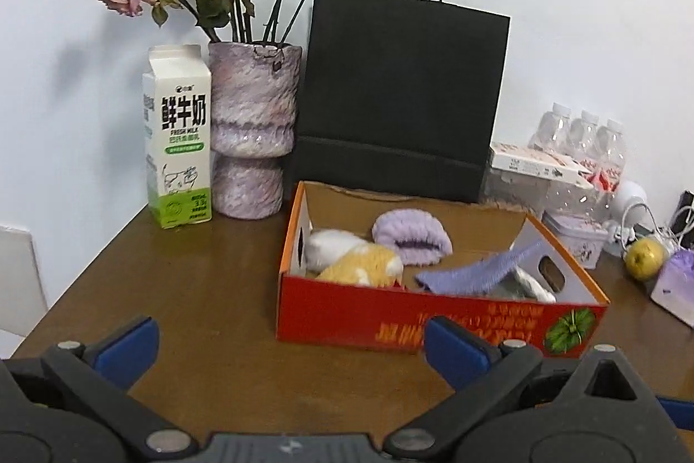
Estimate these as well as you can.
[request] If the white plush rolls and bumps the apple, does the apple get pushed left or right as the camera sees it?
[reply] right
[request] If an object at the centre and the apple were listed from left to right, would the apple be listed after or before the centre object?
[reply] after
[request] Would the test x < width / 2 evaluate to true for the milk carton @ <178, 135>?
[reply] yes
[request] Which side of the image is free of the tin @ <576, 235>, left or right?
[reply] left
